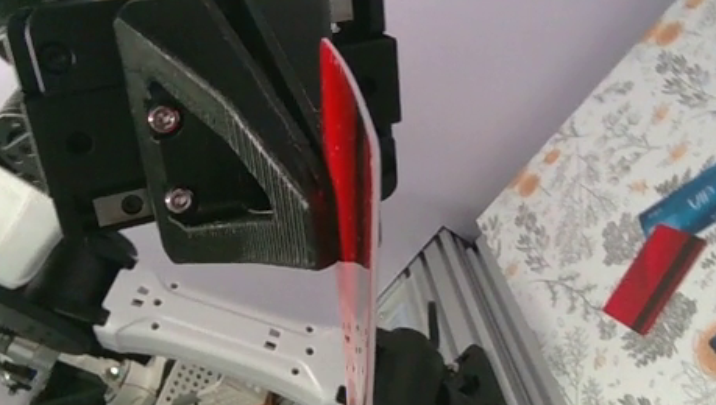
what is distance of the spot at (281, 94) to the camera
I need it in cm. 13.9 cm
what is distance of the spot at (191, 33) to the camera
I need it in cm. 14.7 cm
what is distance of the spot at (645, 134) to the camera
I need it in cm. 61.5 cm
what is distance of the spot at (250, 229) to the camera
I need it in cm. 13.8 cm
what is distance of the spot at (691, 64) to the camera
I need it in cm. 61.2 cm
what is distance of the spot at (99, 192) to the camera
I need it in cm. 18.3 cm
